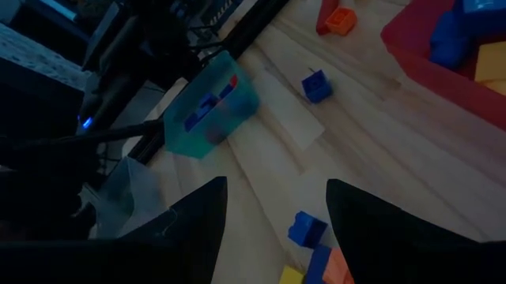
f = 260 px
Query: Give me the width of the small blue block at (x=317, y=86), please. In cm, please.
Result: 3.4 centimetres
Query: the depth at the orange square block at (x=341, y=20)? In cm, please.
Result: 37.7 centimetres
